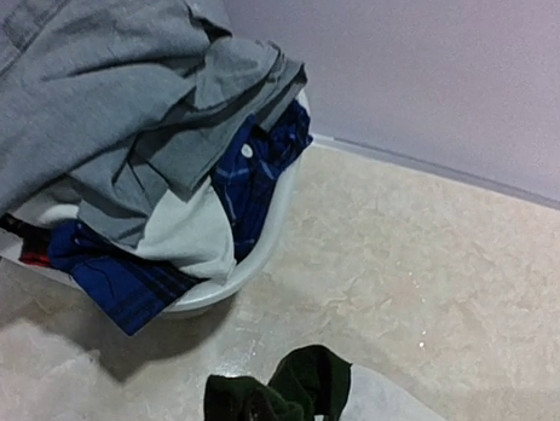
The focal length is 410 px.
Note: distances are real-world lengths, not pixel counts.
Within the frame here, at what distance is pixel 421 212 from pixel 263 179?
0.299m

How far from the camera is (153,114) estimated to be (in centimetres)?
23.6

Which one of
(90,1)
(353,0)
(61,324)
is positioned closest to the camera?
(90,1)

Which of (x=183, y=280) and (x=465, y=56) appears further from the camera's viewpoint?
(x=465, y=56)

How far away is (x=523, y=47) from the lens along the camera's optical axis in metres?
0.409

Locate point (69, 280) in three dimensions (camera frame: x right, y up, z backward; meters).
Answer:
(-0.137, -0.047, -0.244)

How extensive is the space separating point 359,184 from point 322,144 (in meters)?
0.077

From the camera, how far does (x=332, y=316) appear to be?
436mm

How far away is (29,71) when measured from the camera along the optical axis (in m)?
0.229

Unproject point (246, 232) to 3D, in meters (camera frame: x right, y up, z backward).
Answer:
(-0.026, -0.017, -0.311)

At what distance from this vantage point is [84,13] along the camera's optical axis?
23.1 cm

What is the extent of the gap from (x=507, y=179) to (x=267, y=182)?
0.474 metres

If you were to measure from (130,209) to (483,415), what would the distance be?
44.7 centimetres

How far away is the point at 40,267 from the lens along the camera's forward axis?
9.29 inches

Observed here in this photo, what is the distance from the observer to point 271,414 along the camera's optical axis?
8.1 centimetres

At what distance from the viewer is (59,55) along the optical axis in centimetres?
23.2

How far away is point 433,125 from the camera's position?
21.03 inches

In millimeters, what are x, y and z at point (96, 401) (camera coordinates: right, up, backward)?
(-169, -183, -334)

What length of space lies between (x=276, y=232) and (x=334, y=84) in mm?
272

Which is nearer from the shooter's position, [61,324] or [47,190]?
[47,190]

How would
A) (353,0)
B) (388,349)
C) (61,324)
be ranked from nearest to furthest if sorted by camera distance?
(61,324)
(353,0)
(388,349)

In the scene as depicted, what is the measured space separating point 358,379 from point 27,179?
34.1 centimetres

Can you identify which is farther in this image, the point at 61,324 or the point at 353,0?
the point at 353,0
